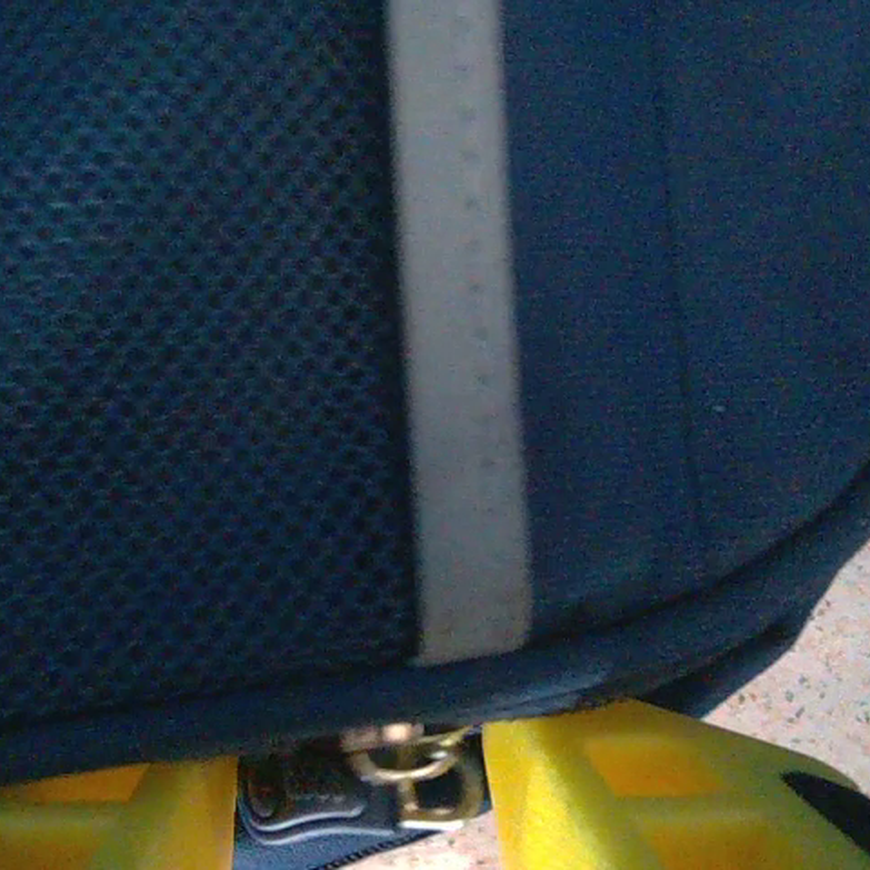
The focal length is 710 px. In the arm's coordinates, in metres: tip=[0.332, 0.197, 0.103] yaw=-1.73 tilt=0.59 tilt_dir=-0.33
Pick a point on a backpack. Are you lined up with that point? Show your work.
Backpack: pixel (100, 361)
Going straight down, the gripper lands at: (366, 705)
Gap right in the picture ≈ -0.025 m
Gap up in the picture ≈ 0.037 m
Picture right, in the arm's axes = (cos(yaw), sin(yaw)) = (cos(-1.73), sin(-1.73)) = (-0.159, -0.987)
Picture up, in the arm's axes = (-sin(yaw), cos(yaw)) = (0.987, -0.159)
Move = gap right · picture right + gap up · picture up = -0.025 · (-0.159, -0.987) + 0.037 · (0.987, -0.159) = (0.040, 0.019) m
Target = tip + move = (0.332, 0.197) + (0.040, 0.019) = (0.372, 0.216) m
Distance to move = √(0.040² + 0.019²) = 0.044 m
Lined up (within 0.02 m)? 0.044 ≥ 0.02, so no
